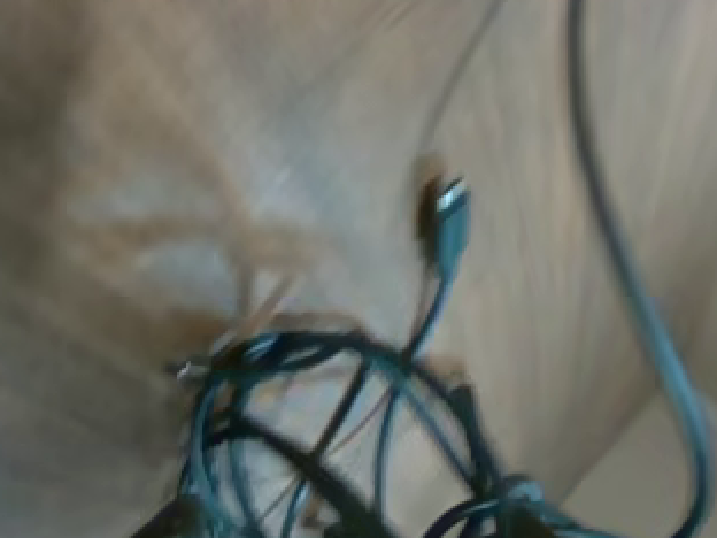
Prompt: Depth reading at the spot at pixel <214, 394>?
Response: 0.177 meters

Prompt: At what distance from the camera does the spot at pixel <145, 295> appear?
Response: 0.144 meters

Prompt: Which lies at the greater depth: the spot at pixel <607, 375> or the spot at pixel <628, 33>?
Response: the spot at pixel <607, 375>

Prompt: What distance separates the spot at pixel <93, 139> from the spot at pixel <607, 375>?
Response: 0.544 meters

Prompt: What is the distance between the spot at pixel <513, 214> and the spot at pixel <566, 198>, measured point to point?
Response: 0.039 meters

